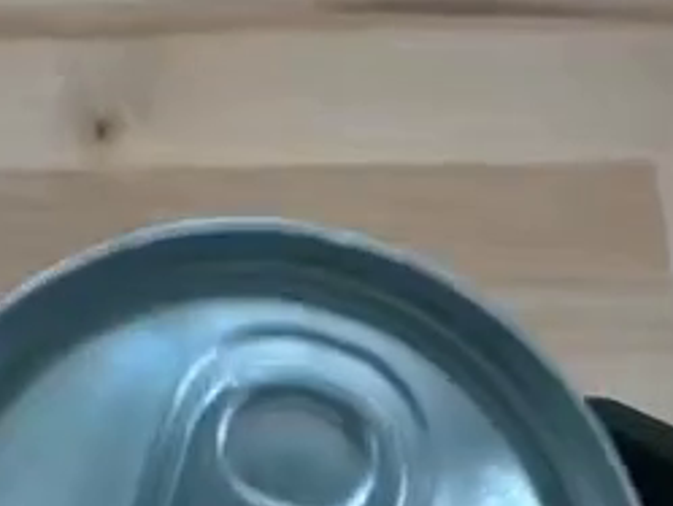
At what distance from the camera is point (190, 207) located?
0.191 m

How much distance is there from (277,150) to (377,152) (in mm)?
22

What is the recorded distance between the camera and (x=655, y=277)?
0.673 ft

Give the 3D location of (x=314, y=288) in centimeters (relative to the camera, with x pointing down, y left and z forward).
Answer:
(0.3, 0.2, 7.8)

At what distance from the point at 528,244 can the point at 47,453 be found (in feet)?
0.486

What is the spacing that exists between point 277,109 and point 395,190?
32 millimetres

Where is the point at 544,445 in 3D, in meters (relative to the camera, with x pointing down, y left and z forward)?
(0.016, -0.017, 0.078)

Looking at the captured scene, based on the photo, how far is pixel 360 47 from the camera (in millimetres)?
209

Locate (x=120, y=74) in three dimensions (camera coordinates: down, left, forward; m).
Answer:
(-0.041, 0.049, 0.198)

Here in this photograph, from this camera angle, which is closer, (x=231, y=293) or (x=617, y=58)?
(x=231, y=293)

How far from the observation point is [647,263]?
0.206 meters

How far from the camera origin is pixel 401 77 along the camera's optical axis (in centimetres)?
20.9

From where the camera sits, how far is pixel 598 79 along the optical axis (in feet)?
0.713

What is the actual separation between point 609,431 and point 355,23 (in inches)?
5.30

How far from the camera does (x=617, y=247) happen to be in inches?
8.10

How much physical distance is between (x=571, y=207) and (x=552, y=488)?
0.137 meters

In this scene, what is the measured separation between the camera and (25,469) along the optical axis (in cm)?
7.0

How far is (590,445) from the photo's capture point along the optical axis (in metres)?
0.079

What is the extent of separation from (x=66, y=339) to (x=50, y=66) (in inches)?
5.44
